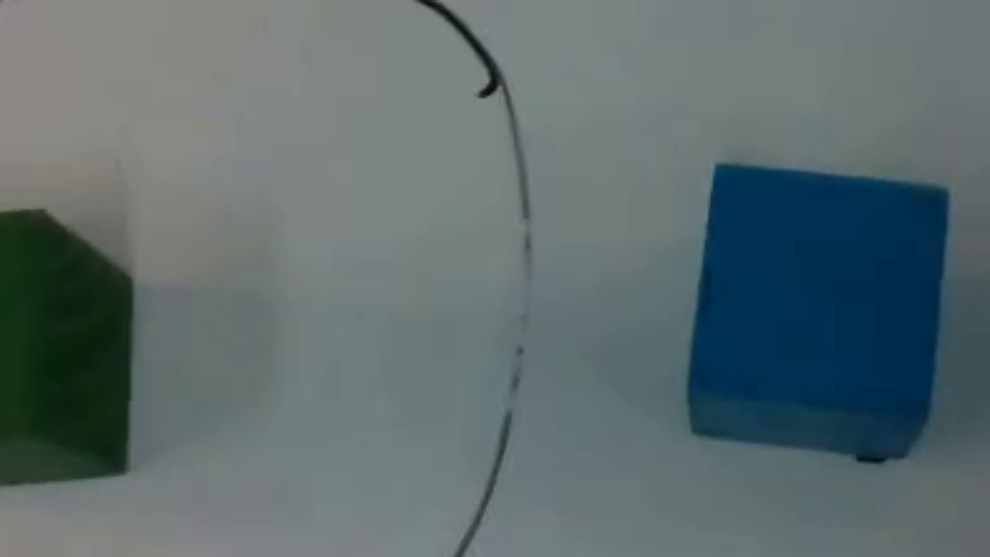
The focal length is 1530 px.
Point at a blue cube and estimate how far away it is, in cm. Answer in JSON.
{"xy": [822, 268], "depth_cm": 30.9}
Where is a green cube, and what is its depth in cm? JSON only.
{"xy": [1, 318], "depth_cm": 31.9}
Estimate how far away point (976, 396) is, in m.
0.352
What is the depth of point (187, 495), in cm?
35.9
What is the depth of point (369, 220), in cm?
37.4
